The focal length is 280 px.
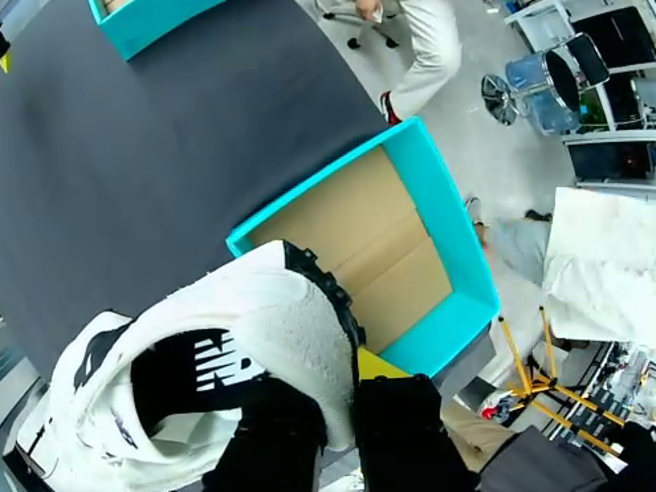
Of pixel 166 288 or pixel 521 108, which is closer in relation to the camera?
pixel 166 288

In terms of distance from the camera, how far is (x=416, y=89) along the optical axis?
3.133 feet

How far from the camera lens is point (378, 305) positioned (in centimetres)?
51.5

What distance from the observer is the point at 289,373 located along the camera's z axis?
76 mm

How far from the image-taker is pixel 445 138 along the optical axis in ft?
4.559

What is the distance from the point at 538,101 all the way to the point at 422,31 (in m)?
1.368

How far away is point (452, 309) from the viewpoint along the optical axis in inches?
20.40

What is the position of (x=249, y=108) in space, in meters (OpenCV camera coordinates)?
(-0.131, -0.225, 0.405)

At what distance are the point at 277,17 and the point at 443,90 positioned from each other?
1315mm

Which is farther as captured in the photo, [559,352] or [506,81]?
[559,352]

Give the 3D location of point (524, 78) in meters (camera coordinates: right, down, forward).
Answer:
(1.383, -1.210, 1.355)

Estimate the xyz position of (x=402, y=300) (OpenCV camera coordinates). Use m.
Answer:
(0.145, 0.107, 0.527)

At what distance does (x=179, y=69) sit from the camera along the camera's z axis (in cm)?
35.9

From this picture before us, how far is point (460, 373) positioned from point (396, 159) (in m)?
0.568

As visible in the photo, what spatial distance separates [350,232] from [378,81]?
3.652 feet

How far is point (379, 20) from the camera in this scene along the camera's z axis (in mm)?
739

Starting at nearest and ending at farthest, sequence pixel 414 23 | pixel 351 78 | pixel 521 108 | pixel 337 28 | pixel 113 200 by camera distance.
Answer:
1. pixel 113 200
2. pixel 351 78
3. pixel 414 23
4. pixel 337 28
5. pixel 521 108

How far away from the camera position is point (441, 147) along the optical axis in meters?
1.393

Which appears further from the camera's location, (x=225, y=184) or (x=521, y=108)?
(x=521, y=108)

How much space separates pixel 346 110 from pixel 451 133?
4.042 feet

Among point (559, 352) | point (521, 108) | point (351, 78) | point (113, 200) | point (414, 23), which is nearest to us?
point (113, 200)

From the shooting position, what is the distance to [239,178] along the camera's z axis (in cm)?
42.1

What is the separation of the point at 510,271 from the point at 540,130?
3.556 feet
